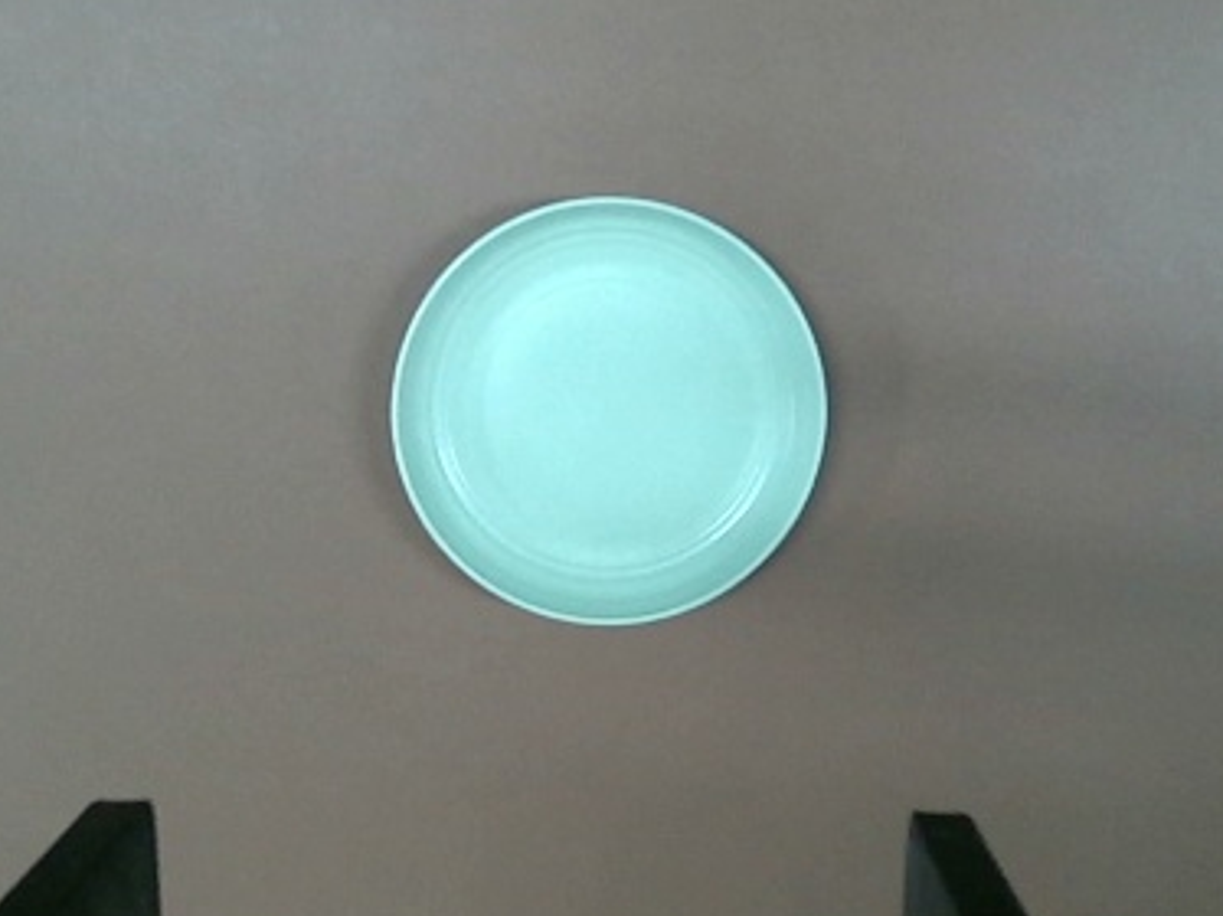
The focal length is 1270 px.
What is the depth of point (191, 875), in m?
0.641
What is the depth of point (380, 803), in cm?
63.7
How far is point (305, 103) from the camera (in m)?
0.584
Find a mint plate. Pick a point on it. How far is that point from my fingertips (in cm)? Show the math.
Where the fingertips would meet: at (535, 875), depth: about 16.4 cm
Mint plate: at (613, 413), depth: about 60.5 cm
Ahead = object depth - fingertip depth = 60.5 - 16.4 = 44.1 cm
Right of the fingertips: about 0.9 cm
Down from the fingertips: about -5.4 cm
Total distance = sqrt(ahead^2 + right^2 + down^2) = sqrt(44.1^2 + 0.9^2 + (-5.4)^2) = 44.4 cm
